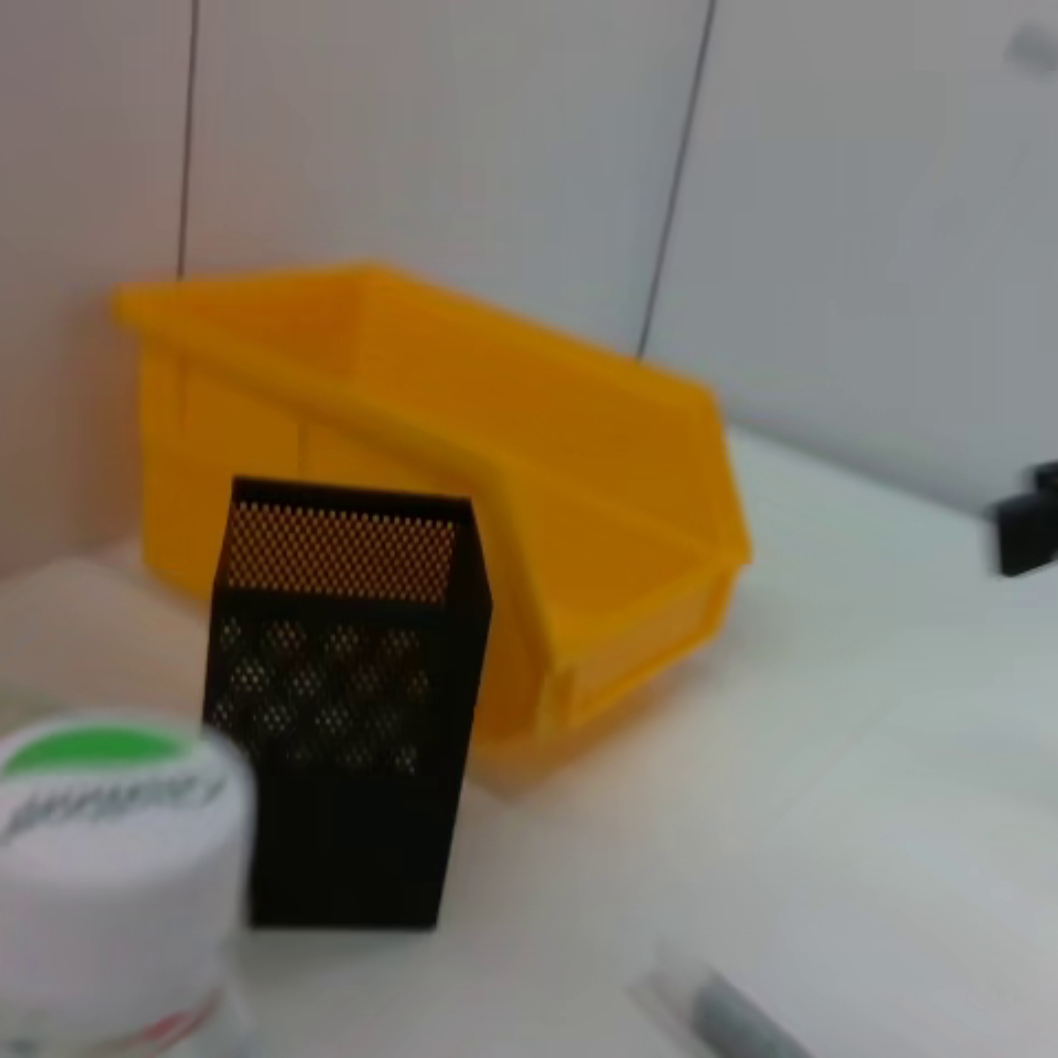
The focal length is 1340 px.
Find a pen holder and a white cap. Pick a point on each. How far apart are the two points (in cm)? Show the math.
Pen holder: pixel (353, 605), depth ≈ 34.7 cm
White cap: pixel (98, 832), depth ≈ 14.3 cm
Difference in the image plane ≈ 1.7 cm
Depth difference = 34.7 - 14.3 = 20.4 cm
Total distance = sqrt(difference in the image plane^2 + depth difference^2) = sqrt(1.7^2 + 20.4^2) = 20.5 cm
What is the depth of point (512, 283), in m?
0.76
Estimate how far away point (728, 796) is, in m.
0.49
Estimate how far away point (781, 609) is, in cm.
64.3
